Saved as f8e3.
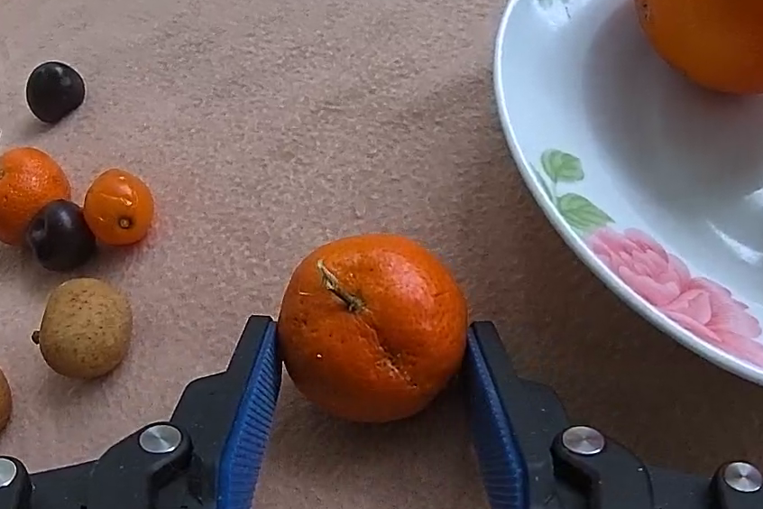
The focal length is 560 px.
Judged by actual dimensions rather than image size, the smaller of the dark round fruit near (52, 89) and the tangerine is the dark round fruit.
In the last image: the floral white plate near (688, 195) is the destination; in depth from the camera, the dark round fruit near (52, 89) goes closer
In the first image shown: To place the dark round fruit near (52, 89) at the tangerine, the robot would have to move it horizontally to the right in the image.
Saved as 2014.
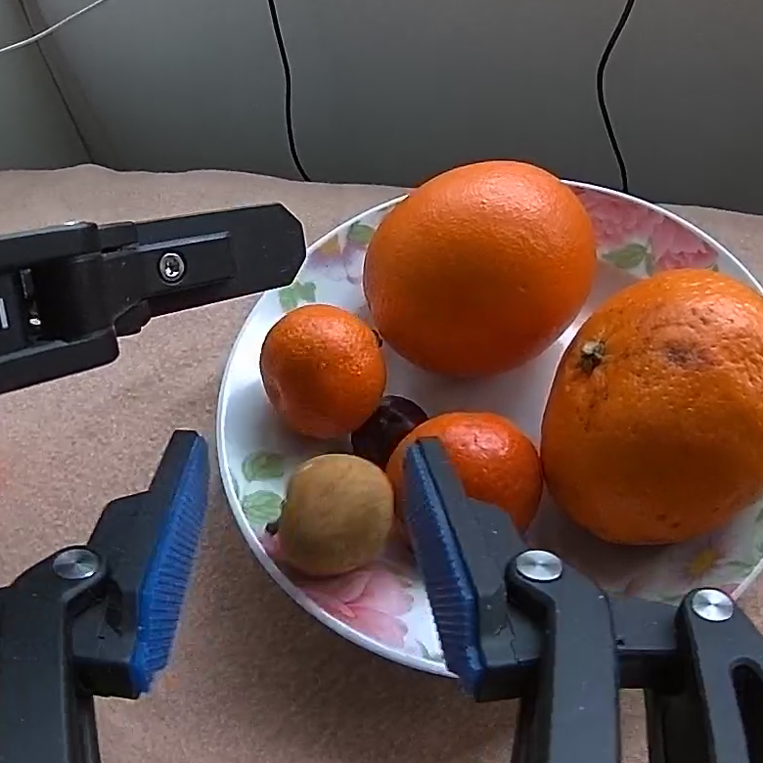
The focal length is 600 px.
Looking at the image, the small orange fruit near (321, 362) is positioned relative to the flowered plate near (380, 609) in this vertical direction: up.
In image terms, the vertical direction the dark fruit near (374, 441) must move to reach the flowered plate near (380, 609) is down.
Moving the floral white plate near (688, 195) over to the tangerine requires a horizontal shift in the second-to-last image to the left.
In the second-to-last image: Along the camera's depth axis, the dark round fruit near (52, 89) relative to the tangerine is farther.
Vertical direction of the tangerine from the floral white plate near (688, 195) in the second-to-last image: down
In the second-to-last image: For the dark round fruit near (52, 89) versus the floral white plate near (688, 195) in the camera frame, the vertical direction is up.
